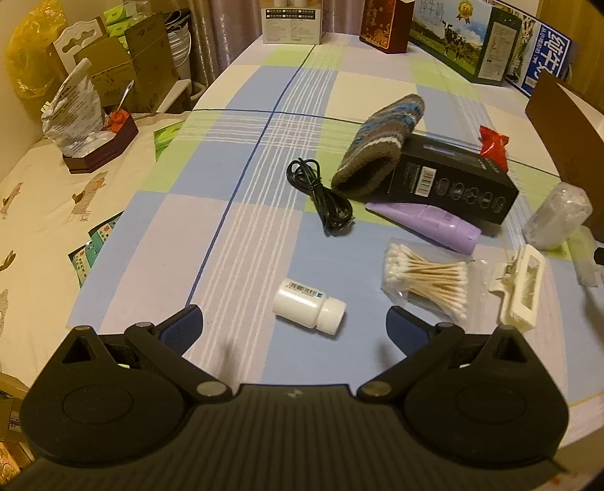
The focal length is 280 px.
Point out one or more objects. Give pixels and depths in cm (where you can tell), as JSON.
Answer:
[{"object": "cream hair clip", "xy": [522, 291], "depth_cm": 17.8}, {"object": "small white pill bottle", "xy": [307, 306], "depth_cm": 18.2}, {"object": "black carton", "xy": [452, 181], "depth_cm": 21.9}, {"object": "striped knitted sock", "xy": [381, 147], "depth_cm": 21.5}, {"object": "coiled black cable", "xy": [320, 192]}, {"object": "purple tube", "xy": [430, 222], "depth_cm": 22.8}]

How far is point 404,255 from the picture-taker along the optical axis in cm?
20.7

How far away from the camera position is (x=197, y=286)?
219mm

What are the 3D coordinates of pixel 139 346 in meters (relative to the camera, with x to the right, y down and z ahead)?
(-0.049, 0.034, 0.075)

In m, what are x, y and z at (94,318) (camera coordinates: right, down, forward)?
(-0.180, 0.070, 0.199)

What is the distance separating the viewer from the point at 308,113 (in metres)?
0.360

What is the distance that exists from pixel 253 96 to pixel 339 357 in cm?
37.6

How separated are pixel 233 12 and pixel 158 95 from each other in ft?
2.163

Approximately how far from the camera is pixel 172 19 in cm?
97.3

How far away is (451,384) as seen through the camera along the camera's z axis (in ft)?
0.182

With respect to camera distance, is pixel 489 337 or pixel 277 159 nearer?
pixel 489 337

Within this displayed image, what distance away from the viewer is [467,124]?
361mm

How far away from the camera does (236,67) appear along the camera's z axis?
0.458m

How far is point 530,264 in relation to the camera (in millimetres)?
195

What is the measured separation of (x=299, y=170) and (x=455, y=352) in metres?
0.243

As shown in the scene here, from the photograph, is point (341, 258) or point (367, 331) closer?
point (367, 331)

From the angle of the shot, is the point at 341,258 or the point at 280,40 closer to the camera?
the point at 341,258

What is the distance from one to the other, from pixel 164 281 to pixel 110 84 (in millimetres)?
1020
